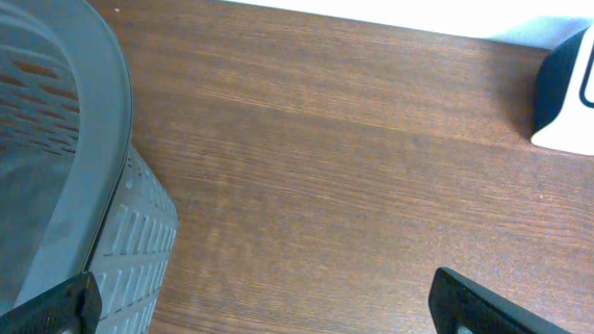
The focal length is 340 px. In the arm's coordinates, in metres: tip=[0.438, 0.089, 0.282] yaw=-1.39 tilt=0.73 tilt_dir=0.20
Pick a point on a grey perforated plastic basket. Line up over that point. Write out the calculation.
Grey perforated plastic basket: pixel (31, 41)
Going straight down, the gripper lands at: (270, 272)
Gap right in the picture ≈ -0.126 m
Gap up in the picture ≈ 0.121 m
Picture right, in the arm's axes = (cos(yaw), sin(yaw)) = (cos(-1.39), sin(-1.39)) = (0.180, -0.984)
Picture up, in the arm's axes = (-sin(yaw), cos(yaw)) = (0.984, 0.180)
Move = gap right × picture right + gap up × picture up = -0.126 × (0.180, -0.984) + 0.121 × (0.984, 0.180) = (0.096, 0.146) m
Target = tip + move = (0.438, 0.089) + (0.096, 0.146) = (0.534, 0.235) m
Distance to move = √(0.096² + 0.146²) = 0.175 m
Lined up before the move (within 0.02 m)? 0.175 ≥ 0.02, so no
